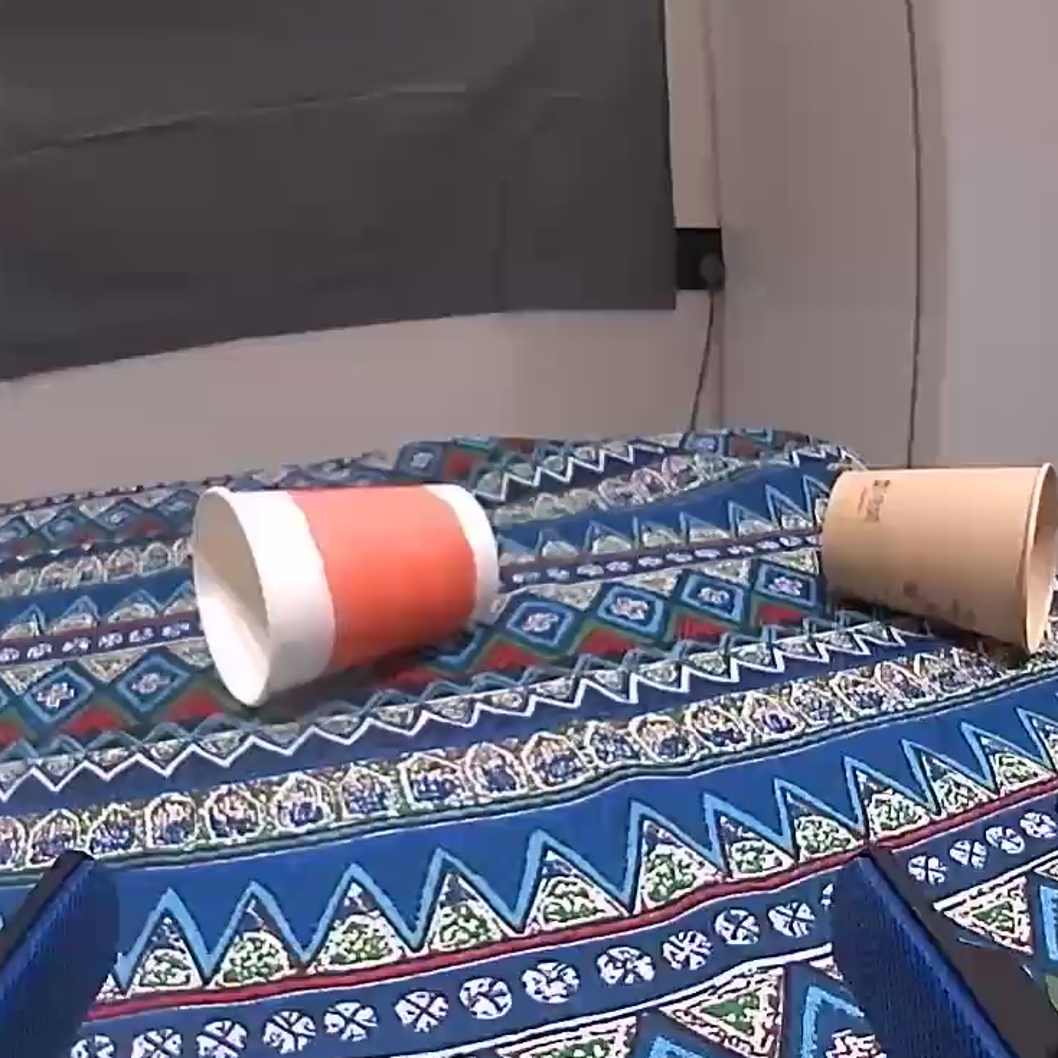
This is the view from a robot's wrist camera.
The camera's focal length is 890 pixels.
Claim one: the grey cloth @ (252, 121) is bigger than the orange-banded cup @ (309, 583). Claim two: the orange-banded cup @ (309, 583) is bigger than the grey cloth @ (252, 121). Which claim is true, claim two or claim one?
Claim one.

Turn this picture upside down. Is the orange-banded cup @ (309, 583) then on the right or left of the tan paper cup @ (941, 544)?
Right.

If a claw at its widest opening fit the grey cloth @ (252, 121) with no room to spare, could it pick up the orange-banded cup @ (309, 583)?
Yes.

If we cropped this photo down to only its right half, would the part of the grey cloth @ (252, 121) still be in it?
No.

